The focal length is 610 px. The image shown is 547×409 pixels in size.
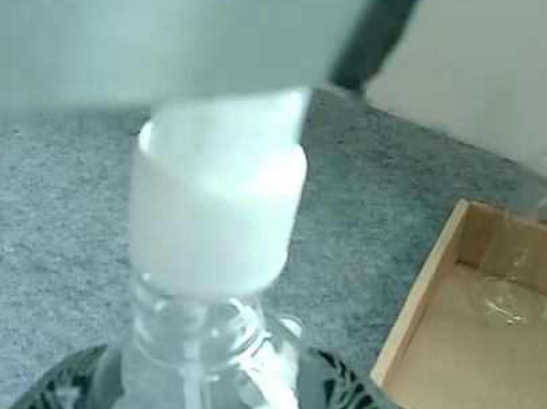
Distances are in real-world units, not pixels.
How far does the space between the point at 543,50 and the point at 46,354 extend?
363 millimetres

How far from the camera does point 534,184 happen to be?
296 mm

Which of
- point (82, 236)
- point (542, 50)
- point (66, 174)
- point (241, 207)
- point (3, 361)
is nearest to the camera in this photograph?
point (241, 207)

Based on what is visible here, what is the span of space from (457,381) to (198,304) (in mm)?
235

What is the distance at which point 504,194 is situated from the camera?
0.422 m

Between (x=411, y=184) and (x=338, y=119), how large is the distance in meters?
0.094

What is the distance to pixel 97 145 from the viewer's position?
423 millimetres

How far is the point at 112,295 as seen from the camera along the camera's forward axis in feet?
1.020

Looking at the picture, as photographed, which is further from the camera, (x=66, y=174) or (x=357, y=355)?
(x=66, y=174)

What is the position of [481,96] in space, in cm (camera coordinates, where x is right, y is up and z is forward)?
(15.0, 7.8, 45.9)

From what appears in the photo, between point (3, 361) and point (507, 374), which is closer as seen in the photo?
point (3, 361)

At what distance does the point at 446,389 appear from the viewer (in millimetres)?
285

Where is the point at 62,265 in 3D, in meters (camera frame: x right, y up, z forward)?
(-0.115, -0.033, 0.324)

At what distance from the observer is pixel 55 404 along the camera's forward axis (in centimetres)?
9.2

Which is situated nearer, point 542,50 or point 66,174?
point 66,174

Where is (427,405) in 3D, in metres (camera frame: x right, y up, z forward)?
(0.070, -0.091, 0.276)

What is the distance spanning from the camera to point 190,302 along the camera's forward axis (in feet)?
0.286

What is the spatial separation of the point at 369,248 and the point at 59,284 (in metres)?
0.178

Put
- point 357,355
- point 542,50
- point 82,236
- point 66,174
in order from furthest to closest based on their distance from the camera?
point 542,50
point 66,174
point 82,236
point 357,355

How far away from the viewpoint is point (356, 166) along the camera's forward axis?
433mm

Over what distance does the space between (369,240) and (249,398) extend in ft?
0.916

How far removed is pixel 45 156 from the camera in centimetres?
40.7

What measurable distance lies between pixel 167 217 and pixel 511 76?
41.3 cm
